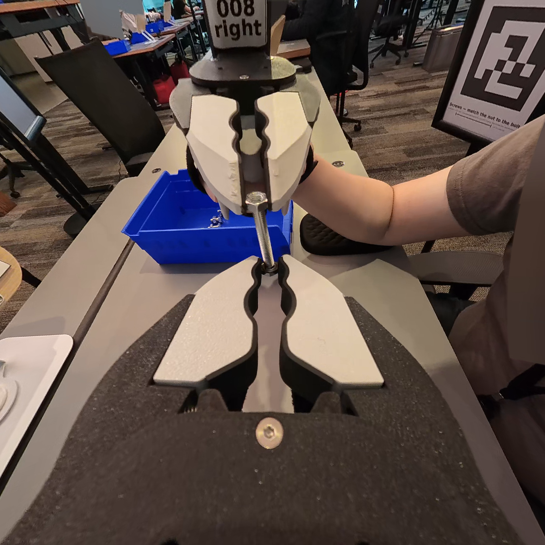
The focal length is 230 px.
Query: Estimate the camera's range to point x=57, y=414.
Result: 32.2 cm
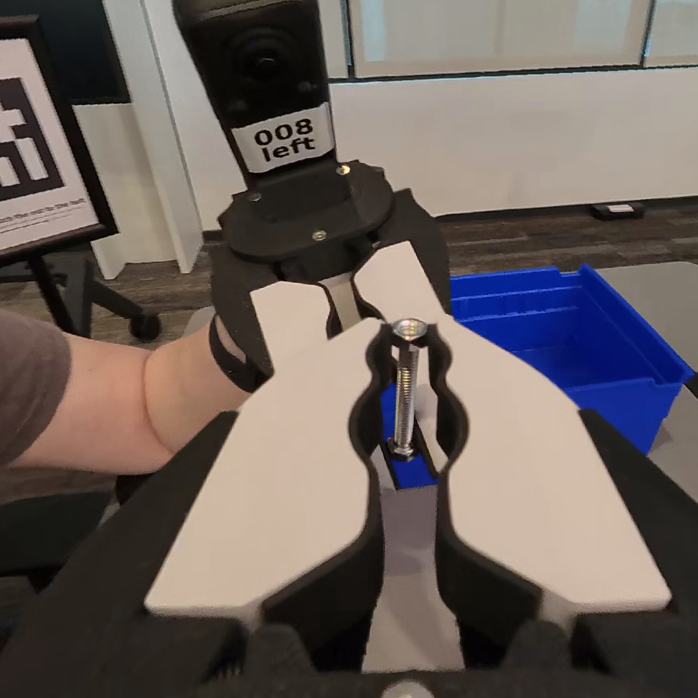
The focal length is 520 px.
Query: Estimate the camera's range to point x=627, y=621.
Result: 5.8 cm
